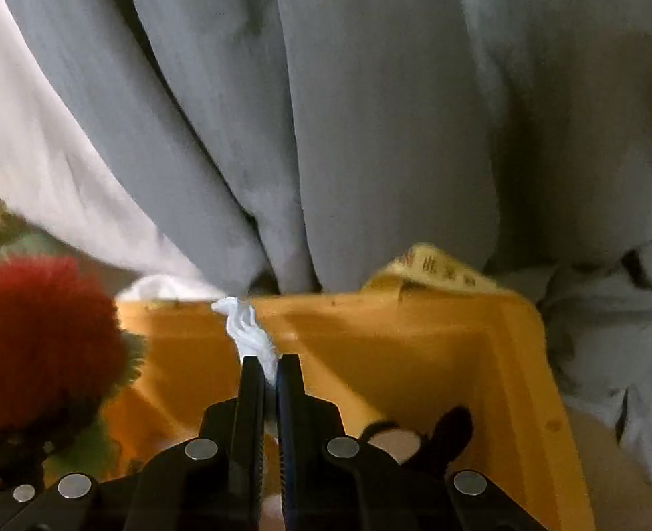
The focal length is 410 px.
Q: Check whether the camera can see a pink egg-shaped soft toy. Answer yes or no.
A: no
